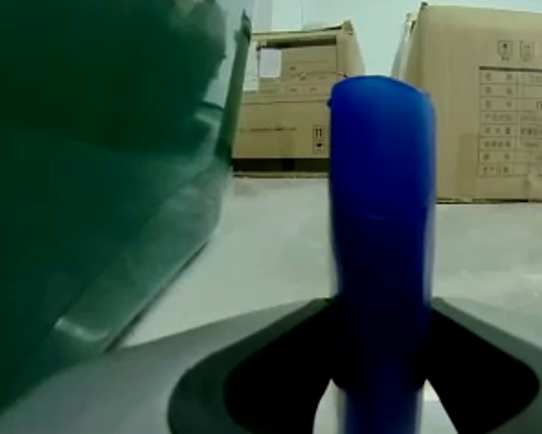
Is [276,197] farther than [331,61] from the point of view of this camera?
No

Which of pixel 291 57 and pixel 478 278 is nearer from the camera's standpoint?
pixel 478 278

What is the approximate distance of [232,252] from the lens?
401mm

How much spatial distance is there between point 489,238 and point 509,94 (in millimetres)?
319

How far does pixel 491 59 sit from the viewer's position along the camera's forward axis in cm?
37.0

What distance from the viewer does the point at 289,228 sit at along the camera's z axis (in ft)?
1.552

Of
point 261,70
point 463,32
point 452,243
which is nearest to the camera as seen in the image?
point 452,243

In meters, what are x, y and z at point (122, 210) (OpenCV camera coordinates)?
(-0.113, -0.002, 0.218)

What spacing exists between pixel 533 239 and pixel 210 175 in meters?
0.472

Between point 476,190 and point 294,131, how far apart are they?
62.1cm

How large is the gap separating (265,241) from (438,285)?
253 mm

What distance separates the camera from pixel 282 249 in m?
0.401

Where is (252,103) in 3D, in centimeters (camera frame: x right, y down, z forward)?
(-7.9, -39.0, 95.3)

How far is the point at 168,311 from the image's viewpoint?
28.1cm

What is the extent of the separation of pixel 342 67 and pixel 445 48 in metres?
0.425

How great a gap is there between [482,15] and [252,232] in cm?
61.4

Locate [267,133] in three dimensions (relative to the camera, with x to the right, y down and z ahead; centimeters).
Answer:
(-2.1, -28.8, 96.5)

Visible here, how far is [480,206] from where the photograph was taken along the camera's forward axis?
46.0 centimetres

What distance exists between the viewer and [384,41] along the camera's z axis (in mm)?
2469

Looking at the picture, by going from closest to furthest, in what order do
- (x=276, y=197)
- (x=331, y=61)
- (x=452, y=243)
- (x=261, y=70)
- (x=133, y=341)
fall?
(x=133, y=341), (x=452, y=243), (x=276, y=197), (x=331, y=61), (x=261, y=70)

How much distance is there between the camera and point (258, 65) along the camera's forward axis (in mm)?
895

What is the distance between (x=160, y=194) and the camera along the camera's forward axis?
0.884 ft
